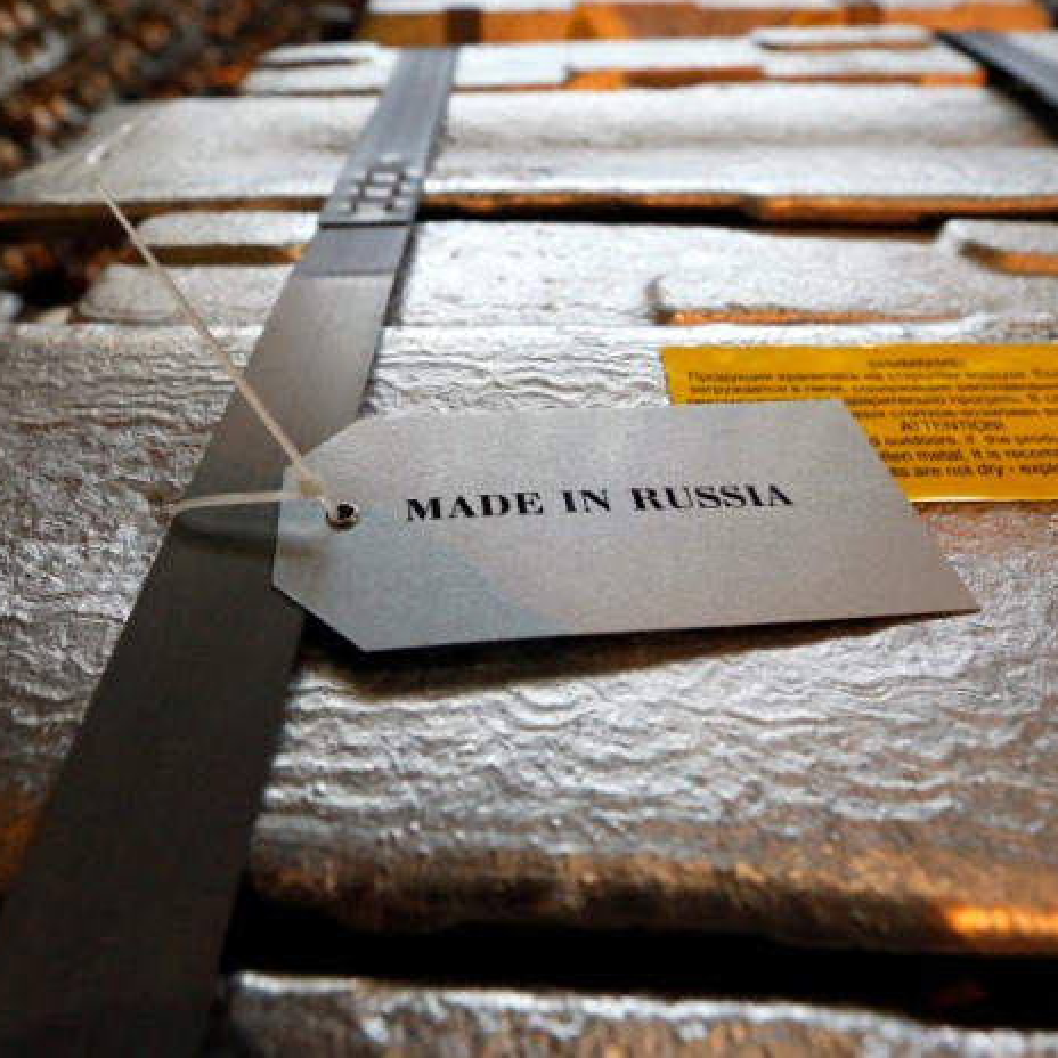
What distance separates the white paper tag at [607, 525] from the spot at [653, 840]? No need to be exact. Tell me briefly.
~7 cm
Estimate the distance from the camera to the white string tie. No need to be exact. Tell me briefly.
Around 23 cm.
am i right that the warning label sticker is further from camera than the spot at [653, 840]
Yes
